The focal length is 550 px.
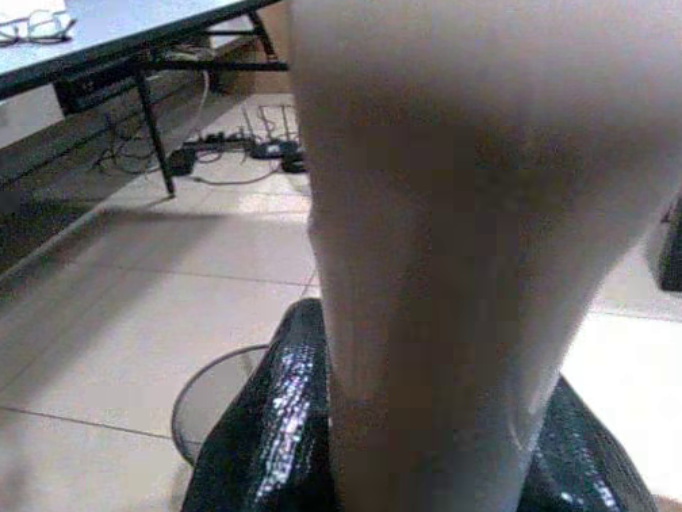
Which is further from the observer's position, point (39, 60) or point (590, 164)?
point (39, 60)

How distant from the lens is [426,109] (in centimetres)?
4.6

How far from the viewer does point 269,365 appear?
7.7cm

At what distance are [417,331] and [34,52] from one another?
0.80 meters

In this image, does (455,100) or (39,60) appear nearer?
(455,100)

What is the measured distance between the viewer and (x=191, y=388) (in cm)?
73.2

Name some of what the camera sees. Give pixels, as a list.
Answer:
- table (89, 14)

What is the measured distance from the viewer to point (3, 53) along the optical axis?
27.83 inches

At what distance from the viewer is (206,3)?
0.99m

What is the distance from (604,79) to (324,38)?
24 mm

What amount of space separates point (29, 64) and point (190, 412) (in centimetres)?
45.9

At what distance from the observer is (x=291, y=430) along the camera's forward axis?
0.192ft

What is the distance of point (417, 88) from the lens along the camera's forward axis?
0.150 ft

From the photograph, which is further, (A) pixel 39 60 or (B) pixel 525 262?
(A) pixel 39 60

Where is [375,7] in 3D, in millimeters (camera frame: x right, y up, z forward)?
(3, 20, 46)

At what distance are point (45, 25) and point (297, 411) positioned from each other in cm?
94.0

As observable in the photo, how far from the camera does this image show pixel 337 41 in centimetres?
4.9

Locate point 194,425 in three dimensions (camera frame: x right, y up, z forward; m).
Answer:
(-0.198, -0.230, 0.742)
